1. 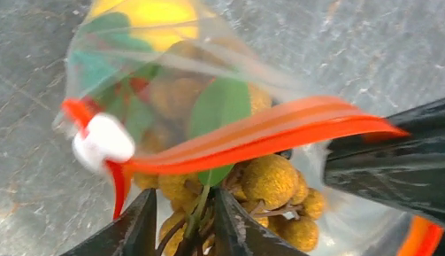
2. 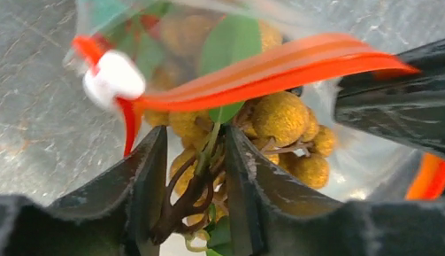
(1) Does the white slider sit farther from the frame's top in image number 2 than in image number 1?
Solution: No
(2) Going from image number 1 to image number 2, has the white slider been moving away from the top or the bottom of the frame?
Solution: The bottom
